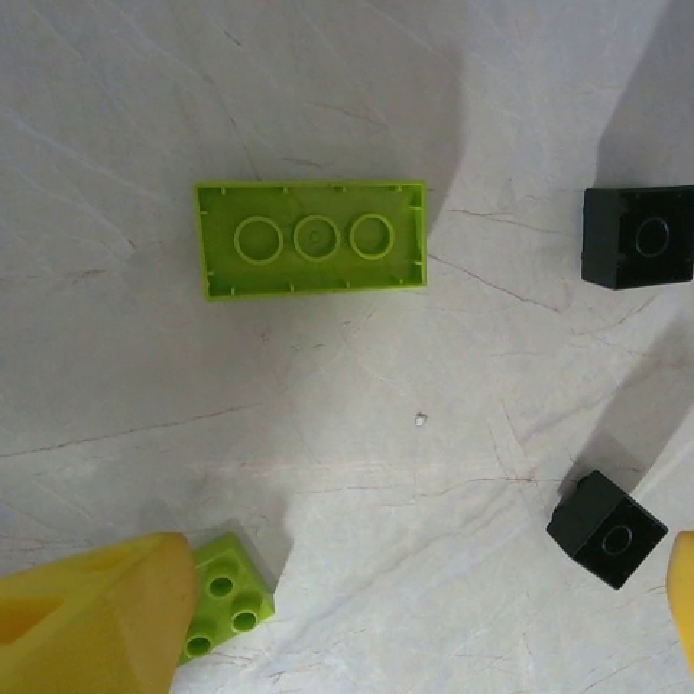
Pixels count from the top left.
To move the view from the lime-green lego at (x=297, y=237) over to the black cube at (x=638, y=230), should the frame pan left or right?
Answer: right
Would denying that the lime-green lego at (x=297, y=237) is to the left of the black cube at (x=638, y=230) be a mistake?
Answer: yes
